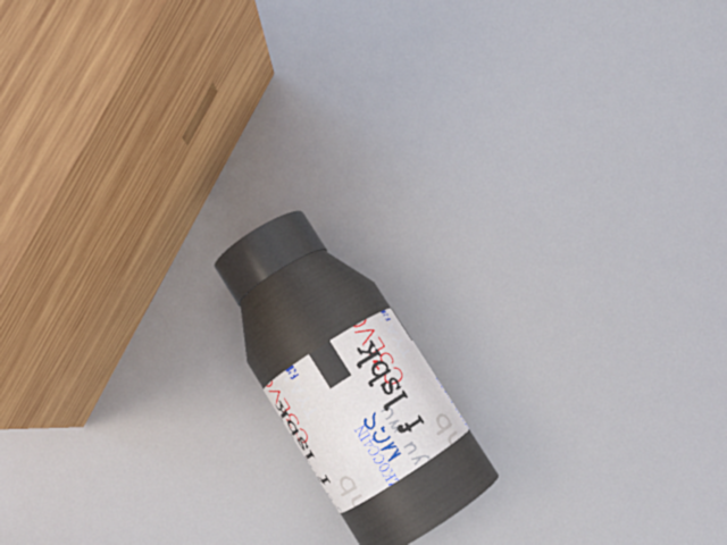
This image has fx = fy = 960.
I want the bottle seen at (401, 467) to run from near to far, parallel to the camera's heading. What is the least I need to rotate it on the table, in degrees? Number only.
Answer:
31
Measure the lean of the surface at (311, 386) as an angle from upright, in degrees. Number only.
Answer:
65
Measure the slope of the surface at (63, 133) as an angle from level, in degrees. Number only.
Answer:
0
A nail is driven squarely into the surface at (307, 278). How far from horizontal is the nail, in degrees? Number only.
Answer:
60
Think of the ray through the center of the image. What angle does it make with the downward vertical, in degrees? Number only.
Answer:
9
